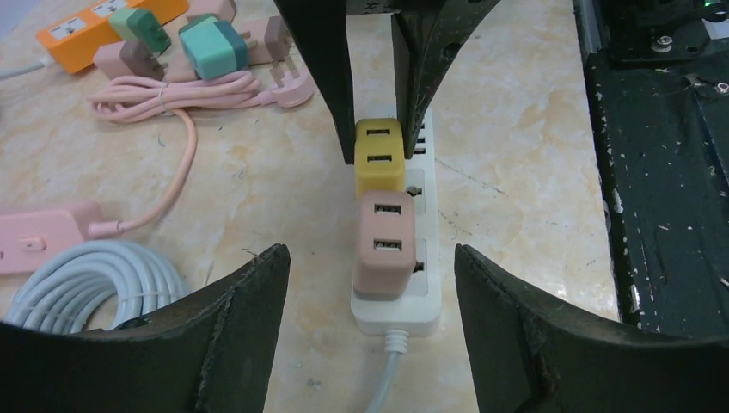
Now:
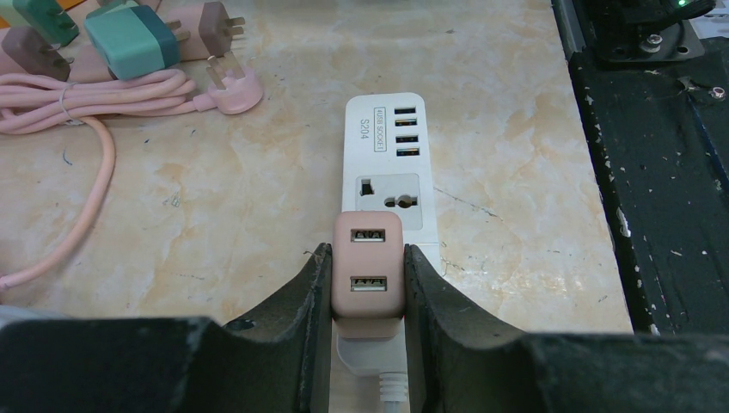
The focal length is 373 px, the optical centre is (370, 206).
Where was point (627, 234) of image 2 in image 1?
[620, 210]
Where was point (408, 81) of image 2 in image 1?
hidden
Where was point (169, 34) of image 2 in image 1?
[241, 43]
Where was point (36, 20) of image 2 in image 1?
[142, 34]
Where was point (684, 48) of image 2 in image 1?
[694, 48]
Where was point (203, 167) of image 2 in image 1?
[264, 149]
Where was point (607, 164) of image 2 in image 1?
[608, 151]
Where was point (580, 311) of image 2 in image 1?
[569, 272]
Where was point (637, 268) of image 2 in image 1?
[625, 239]
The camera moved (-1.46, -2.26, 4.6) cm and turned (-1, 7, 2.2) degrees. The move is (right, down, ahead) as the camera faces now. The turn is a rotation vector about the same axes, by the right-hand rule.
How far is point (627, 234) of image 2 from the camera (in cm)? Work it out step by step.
Match in image 1: (620, 210)
Lens distortion: small
Without the rotation = (620, 210) rotated by (1, -7, -2.2) degrees = (559, 195)
Parallax in x = 559 - 627 = -68 px
Pixels from centre = 559 - 370 = 189 px
Depth = (focal length * move right - pixels from centre * move ahead) / parallax = (373 * (-1.46) - 189 * 4.6) / (-68) = (-544.58 - 869.4) / (-68) = -1413.98 / (-68) = 20.8 cm
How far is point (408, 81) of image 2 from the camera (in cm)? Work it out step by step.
Match in image 1: hidden, so can't triangulate
Depth by eye ≈ 27.8 cm
